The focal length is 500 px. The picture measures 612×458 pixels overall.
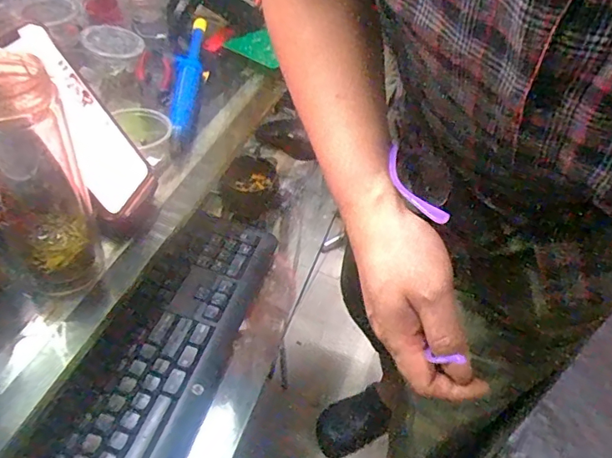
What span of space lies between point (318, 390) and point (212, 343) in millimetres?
847

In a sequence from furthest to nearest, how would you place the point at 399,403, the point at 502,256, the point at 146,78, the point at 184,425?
the point at 399,403
the point at 146,78
the point at 502,256
the point at 184,425

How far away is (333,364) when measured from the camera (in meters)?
1.34

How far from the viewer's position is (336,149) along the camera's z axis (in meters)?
0.38

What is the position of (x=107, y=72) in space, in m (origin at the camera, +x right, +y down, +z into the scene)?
(-0.278, -0.220, 0.695)

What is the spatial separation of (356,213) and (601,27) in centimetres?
18.6

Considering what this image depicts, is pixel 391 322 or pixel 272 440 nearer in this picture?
pixel 391 322

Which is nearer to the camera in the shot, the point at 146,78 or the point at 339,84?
the point at 339,84

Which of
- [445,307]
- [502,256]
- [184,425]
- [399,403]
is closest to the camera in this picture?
[445,307]

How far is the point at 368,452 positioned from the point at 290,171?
73.5cm

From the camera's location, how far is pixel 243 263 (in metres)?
0.60

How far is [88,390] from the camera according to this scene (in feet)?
1.47

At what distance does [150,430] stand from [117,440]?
2.8 cm

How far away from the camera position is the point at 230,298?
0.56m

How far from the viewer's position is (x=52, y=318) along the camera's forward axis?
1.276 ft

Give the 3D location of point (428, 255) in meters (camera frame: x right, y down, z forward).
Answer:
(0.083, 0.018, 0.335)

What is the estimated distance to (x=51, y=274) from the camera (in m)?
0.39

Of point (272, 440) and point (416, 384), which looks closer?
point (416, 384)

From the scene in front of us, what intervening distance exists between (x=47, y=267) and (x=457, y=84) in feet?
1.10

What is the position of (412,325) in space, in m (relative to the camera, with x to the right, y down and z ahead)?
(0.074, 0.067, 0.341)

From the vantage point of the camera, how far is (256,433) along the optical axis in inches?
47.75

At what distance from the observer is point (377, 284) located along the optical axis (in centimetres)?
34.2

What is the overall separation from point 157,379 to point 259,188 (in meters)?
0.33
